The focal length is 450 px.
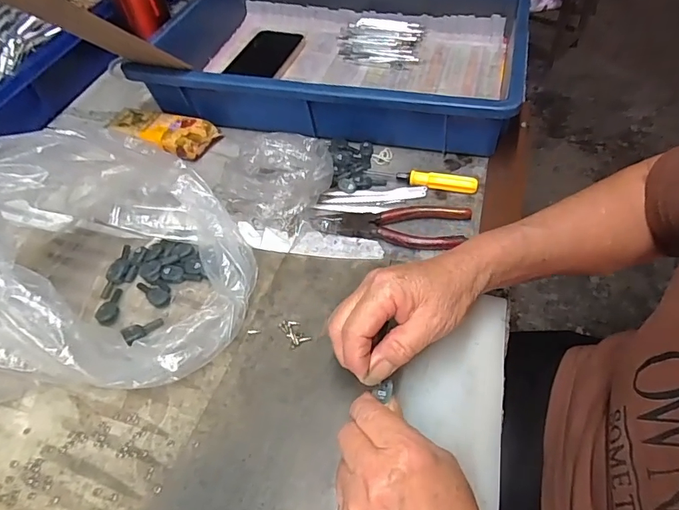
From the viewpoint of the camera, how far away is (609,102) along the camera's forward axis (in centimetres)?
137.8

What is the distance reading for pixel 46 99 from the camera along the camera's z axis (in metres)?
0.566

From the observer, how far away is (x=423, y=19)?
61.7 centimetres

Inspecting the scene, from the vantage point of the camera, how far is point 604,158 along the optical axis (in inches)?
49.15

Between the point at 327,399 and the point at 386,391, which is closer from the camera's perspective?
the point at 386,391

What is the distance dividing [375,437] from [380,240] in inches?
8.13

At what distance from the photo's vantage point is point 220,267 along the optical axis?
0.396 meters

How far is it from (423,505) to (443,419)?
0.280 ft

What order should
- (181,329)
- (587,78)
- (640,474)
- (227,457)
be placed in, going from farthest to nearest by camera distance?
(587,78), (181,329), (227,457), (640,474)

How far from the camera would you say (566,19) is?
66.74 inches

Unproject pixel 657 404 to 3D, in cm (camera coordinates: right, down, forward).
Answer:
(17.5, 8.2, 22.9)

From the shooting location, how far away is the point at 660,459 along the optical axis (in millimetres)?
218

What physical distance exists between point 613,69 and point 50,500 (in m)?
1.809

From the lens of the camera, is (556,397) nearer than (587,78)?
Yes

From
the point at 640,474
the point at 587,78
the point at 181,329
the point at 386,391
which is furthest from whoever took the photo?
the point at 587,78

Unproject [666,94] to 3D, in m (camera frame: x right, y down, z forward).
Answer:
(1.067, -0.525, 1.344)

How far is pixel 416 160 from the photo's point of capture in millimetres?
486

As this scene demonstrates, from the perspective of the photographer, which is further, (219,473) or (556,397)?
(556,397)

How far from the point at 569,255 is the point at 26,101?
0.598 m

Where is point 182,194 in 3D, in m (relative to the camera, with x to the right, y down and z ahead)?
(-0.132, -0.053, 0.408)

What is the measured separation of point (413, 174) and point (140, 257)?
0.884 feet

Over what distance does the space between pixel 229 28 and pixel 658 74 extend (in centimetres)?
148.8

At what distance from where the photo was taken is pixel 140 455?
0.335 m
